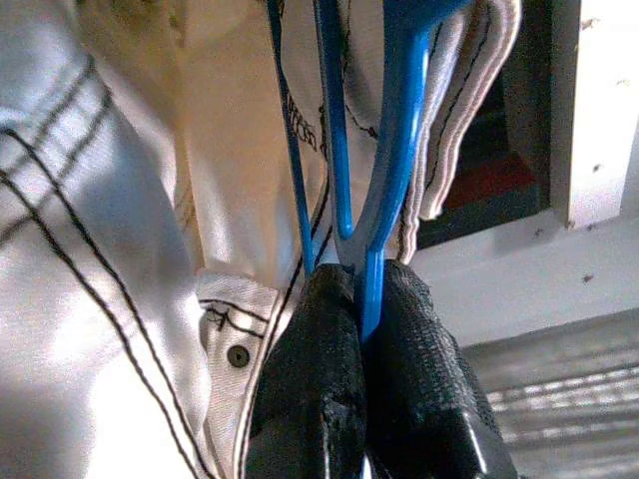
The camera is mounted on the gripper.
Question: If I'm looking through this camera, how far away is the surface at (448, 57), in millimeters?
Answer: Approximately 76 mm.

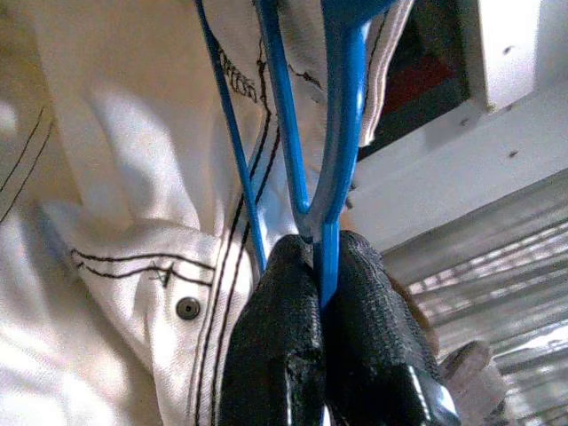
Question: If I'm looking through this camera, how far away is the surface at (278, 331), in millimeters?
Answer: Approximately 60 mm.

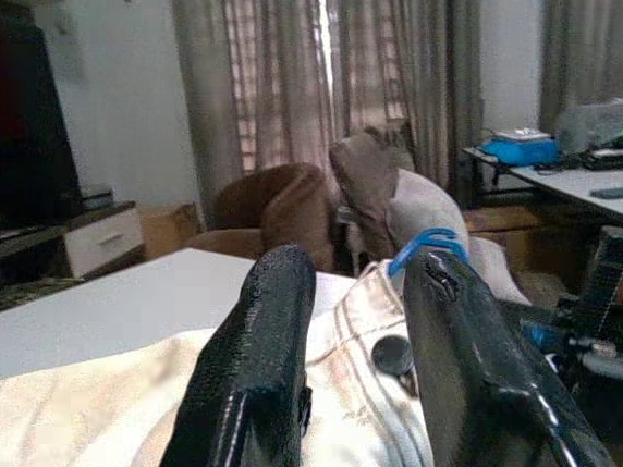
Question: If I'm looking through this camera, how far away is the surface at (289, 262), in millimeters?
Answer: Approximately 87 mm.

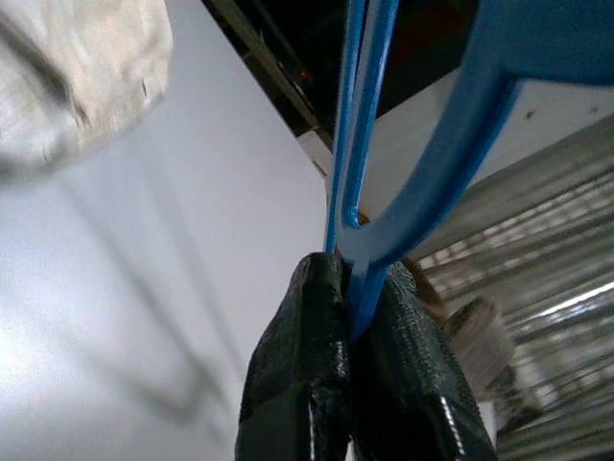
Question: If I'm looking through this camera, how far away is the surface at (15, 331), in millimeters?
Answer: Approximately 129 mm.

